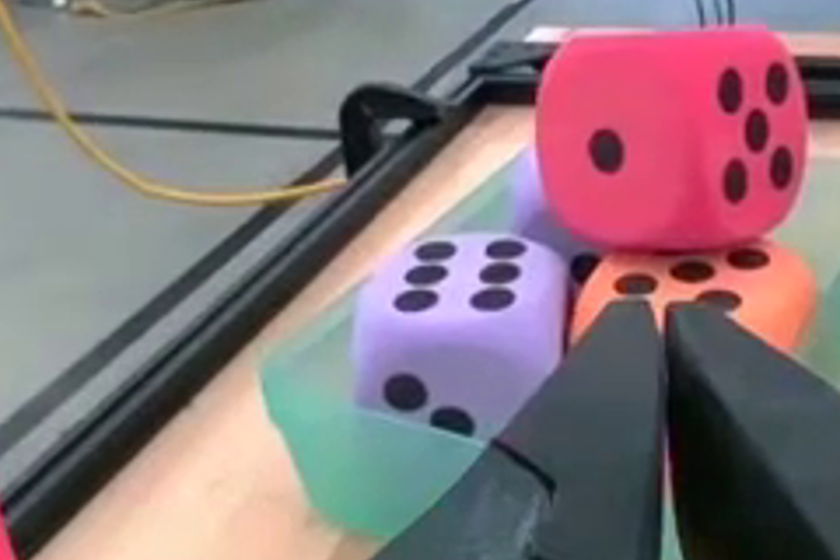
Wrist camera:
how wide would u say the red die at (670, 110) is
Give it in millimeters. 103 millimetres
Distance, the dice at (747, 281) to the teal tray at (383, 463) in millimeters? 142 millimetres
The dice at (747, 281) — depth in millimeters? 407 millimetres
